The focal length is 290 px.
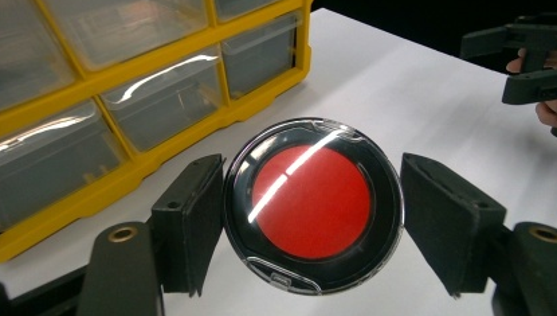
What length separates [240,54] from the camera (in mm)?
323

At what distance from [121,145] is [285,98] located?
0.693 feet

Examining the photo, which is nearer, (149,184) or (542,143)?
(149,184)

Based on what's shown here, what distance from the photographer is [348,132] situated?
0.291 feet

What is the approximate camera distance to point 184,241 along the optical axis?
0.217 feet

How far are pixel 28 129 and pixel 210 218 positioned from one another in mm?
209

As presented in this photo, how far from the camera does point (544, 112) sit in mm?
297

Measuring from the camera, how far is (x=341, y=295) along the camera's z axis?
0.234 m

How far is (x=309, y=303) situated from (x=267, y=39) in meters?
0.278

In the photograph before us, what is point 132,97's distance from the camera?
24.8 cm

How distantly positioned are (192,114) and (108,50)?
0.110 m

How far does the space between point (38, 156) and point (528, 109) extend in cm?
54.7

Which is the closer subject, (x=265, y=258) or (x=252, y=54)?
(x=265, y=258)

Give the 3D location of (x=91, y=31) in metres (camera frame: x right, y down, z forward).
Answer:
(-0.135, -0.091, 0.210)

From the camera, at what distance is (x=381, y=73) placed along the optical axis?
0.437m

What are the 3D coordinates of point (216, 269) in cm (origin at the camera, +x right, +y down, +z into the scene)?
(-5.2, 9.5, 24.8)

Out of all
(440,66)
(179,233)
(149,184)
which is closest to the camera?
(179,233)

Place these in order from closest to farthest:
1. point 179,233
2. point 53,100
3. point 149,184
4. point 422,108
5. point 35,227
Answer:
1. point 179,233
2. point 53,100
3. point 35,227
4. point 149,184
5. point 422,108

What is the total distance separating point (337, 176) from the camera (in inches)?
3.37

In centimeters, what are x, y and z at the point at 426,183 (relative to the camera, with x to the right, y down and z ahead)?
(4.1, 0.7, 8.0)

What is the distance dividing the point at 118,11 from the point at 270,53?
0.589ft

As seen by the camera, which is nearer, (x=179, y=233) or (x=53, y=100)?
(x=179, y=233)

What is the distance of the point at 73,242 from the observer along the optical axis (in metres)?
0.264
